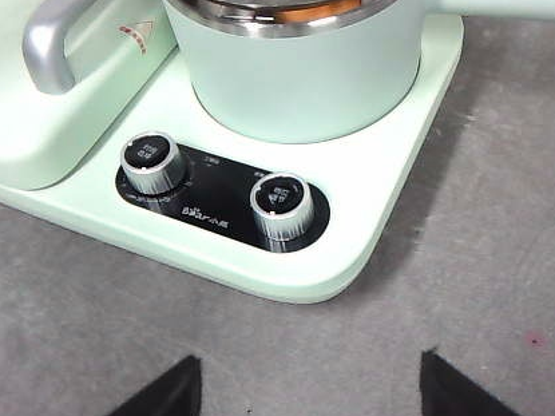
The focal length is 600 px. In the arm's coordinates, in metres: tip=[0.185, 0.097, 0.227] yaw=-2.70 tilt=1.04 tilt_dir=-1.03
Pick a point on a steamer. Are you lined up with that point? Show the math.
Steamer: at (310, 63)
Going straight down, the gripper lands: below the image
Error right in the image ≈ -0.013 m
Error up in the image ≈ 0.210 m
Image right, in the arm's axes = (cos(yaw), sin(yaw)) = (cos(-2.70), sin(-2.70)) = (-0.904, -0.427)
Image up, in the arm's axes = (-sin(yaw), cos(yaw)) = (0.427, -0.904)
Move = error right × image right + error up × image up = -0.013 × (-0.904, -0.427) + 0.210 × (0.427, -0.904) = (0.101, -0.184) m
New position = tip + move = (0.185, 0.097) + (0.101, -0.184) = (0.286, -0.087) m
Length of the move = √(0.101² + (-0.184)²) = 0.210 m
Lined up (within 0.02 m)? 0.210 ≥ 0.02, so no
